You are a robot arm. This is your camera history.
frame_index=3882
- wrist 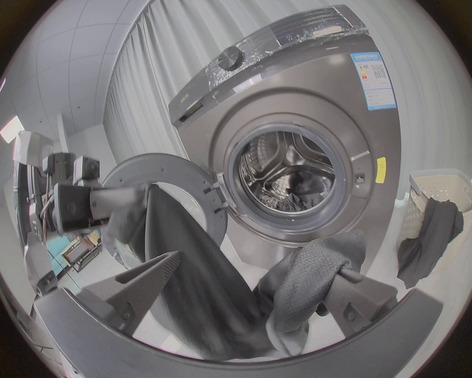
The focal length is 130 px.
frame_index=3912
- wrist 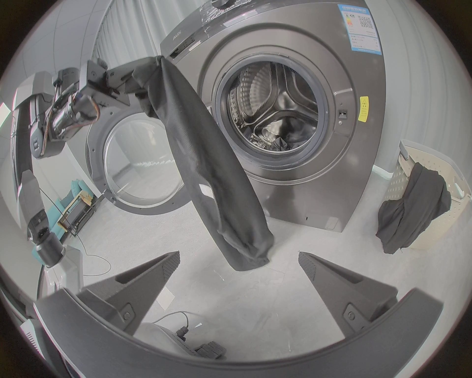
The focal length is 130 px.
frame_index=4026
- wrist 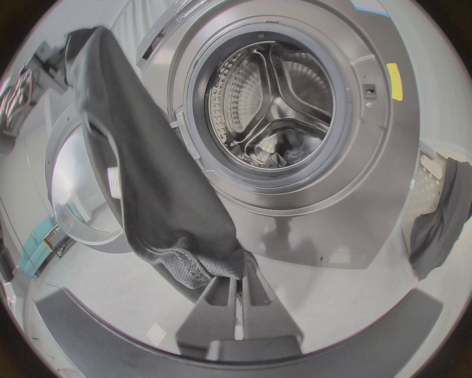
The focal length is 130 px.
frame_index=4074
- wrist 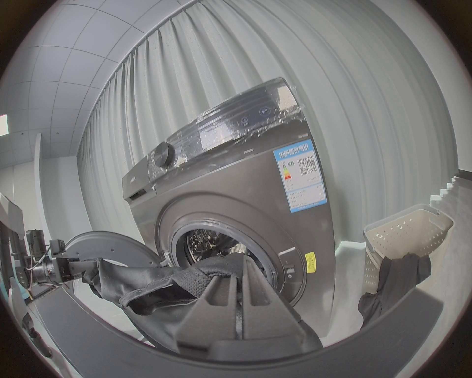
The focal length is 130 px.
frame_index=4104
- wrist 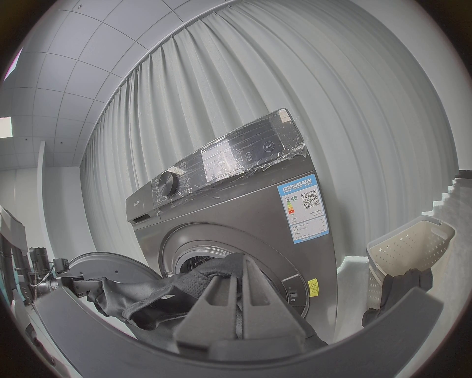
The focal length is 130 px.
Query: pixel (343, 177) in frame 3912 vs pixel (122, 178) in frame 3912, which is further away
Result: pixel (122, 178) in frame 3912
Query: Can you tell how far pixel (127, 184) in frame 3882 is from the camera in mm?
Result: 300 millimeters
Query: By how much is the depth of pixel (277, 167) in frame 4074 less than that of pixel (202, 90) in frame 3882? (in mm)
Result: 75 millimeters
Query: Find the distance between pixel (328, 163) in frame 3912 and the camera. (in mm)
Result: 303 millimeters
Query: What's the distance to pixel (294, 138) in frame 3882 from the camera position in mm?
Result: 495 millimeters
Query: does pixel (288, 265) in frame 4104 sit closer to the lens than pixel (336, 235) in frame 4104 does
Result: yes
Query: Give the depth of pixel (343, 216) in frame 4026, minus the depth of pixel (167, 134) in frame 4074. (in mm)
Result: -682 millimeters
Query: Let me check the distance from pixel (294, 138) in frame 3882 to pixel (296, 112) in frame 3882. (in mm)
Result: 300 millimeters
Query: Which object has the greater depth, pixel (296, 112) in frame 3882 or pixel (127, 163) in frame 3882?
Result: pixel (127, 163) in frame 3882
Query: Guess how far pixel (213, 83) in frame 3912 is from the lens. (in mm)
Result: 314 millimeters
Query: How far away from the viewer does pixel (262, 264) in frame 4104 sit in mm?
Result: 248 millimeters
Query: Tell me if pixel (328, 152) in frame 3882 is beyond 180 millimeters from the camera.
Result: yes
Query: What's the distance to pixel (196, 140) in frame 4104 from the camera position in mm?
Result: 854 millimeters
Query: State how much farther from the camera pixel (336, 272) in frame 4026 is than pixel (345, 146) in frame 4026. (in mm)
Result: 138 millimeters
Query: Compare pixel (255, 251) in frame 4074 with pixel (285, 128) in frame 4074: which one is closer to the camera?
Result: pixel (285, 128) in frame 4074
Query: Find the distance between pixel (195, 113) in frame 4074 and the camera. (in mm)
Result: 784 millimeters
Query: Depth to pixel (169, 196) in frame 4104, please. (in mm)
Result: 284 millimeters
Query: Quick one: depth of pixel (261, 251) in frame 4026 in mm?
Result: 417 millimeters
